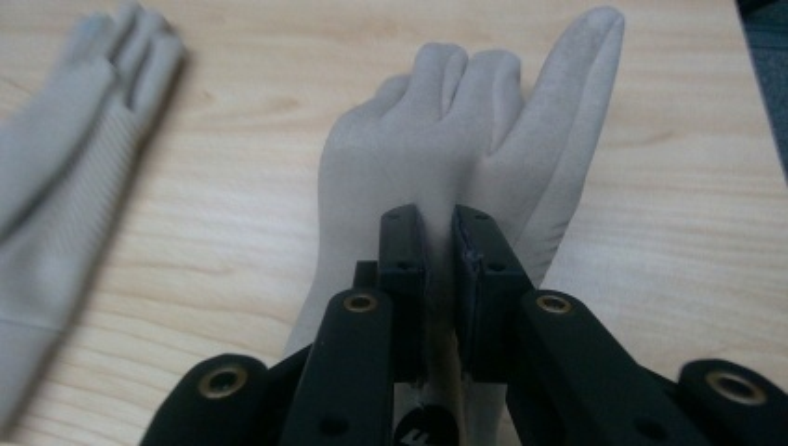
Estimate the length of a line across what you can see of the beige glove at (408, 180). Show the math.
Actual size ≈ 10.2 cm
Endpoints: (323, 151), (562, 233)
Size in the image = √((562 − 323)² + (233 − 151)²) = 253 px
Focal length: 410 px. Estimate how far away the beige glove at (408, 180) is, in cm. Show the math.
Depth = focal length × actual size / size in the image = 410 × 10.2 / 253 = 16.5 cm
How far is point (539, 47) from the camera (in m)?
0.215
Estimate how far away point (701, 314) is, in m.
0.148
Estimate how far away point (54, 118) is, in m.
0.188
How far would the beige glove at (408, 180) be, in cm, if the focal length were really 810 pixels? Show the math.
Depth = focal length × actual size / size in the image = 810 × 10.2 / 253 = 32.7 cm
